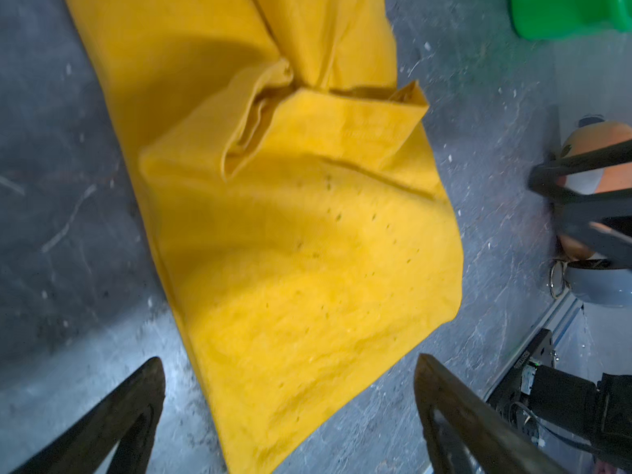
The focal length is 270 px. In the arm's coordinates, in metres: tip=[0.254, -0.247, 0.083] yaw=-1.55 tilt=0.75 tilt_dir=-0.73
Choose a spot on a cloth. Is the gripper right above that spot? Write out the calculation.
Cloth: pixel (300, 226)
Where the gripper would land: (232, 327)
Gap right in the image ≈ 0.035 m
Gap up in the image ≈ 0.050 m
Image right, in the arm's axes = (cos(yaw), sin(yaw)) = (cos(-1.55), sin(-1.55)) = (0.021, -1.000)
Image up, in the arm's axes = (-sin(yaw), cos(yaw)) = (1.000, 0.021)
Move = gap right × image right + gap up × image up = 0.035 × (0.021, -1.000) + 0.050 × (1.000, 0.021) = (0.051, -0.034) m
Goal = tip + move = (0.254, -0.247) + (0.051, -0.034) = (0.305, -0.281) m
Length of the move = √(0.051² + (-0.034)²) = 0.061 m
Lined up (within 0.02 m)? 0.061 ≥ 0.02, so no
